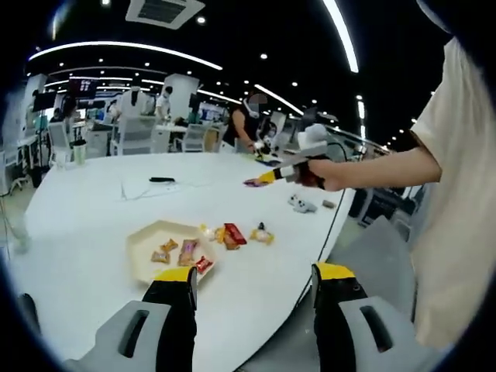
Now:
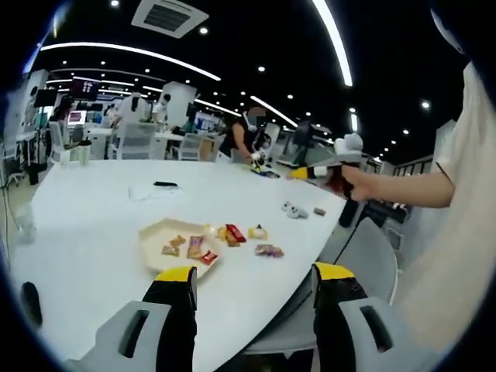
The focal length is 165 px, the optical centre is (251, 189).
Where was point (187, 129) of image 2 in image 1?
[190, 120]
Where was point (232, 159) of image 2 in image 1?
[235, 148]
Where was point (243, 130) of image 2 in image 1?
[244, 117]
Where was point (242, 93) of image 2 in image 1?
[246, 82]
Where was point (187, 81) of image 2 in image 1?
[189, 72]
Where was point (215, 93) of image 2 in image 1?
[218, 83]
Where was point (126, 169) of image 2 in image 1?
[123, 166]
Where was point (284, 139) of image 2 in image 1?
[291, 128]
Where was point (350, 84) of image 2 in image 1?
[356, 70]
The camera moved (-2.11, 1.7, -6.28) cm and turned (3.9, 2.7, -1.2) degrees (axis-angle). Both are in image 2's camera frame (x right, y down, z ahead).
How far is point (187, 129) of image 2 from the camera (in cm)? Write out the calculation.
In image 1: (190, 120)
Lens distortion: too large to triangulate
Depth: about 379.3 cm
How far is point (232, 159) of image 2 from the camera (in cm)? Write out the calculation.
In image 1: (235, 148)
Lens distortion: small
With the camera's turn undone = (235, 148) rotated by (-3.9, -2.7, 1.2) degrees = (228, 159)
Parallax in x = 228 - 232 = -4 px, too small to triangulate
Depth: about 180.3 cm
